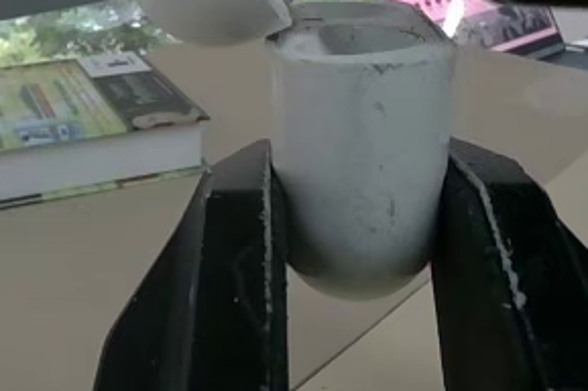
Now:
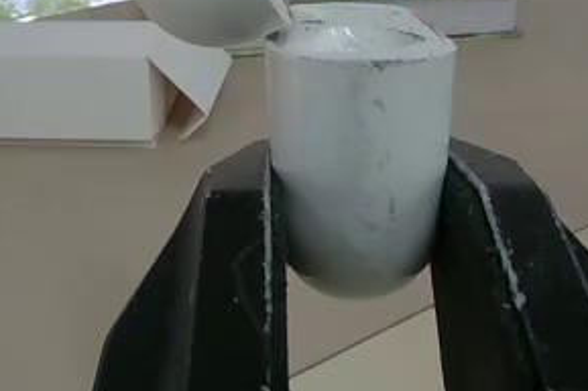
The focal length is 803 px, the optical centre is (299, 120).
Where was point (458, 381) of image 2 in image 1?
on the gripper
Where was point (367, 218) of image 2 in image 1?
moved
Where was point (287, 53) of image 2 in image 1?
moved
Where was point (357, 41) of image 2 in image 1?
moved
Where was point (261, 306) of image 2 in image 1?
on the gripper
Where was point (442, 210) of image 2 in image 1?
on the gripper
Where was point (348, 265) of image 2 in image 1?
on the gripper
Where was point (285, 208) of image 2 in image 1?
on the gripper
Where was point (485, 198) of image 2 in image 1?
on the gripper
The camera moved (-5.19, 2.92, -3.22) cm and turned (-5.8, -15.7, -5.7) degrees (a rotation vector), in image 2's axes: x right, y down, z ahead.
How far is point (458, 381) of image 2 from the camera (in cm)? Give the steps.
Match in image 1: it moves with the camera, so can't triangulate
Estimated depth: about 7.9 cm
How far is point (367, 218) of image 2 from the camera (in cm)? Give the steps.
Match in image 1: it moved, so can't triangulate
Estimated depth: about 8.4 cm
